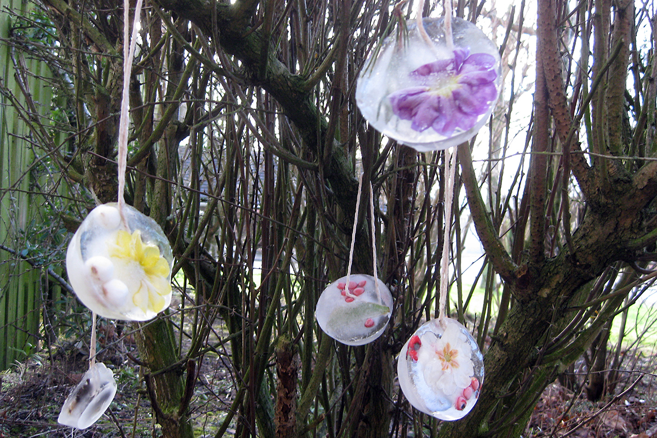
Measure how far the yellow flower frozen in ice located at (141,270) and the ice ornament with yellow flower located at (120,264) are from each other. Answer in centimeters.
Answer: 1.5 centimeters
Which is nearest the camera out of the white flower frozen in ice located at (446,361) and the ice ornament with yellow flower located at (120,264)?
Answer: the ice ornament with yellow flower
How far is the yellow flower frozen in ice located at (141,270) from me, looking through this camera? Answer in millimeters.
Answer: 374 millimeters
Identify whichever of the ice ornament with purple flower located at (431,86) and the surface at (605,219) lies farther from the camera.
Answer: the surface at (605,219)
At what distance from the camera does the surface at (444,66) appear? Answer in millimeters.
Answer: 357 millimeters
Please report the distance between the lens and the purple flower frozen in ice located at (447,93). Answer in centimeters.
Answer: 34.9 centimeters
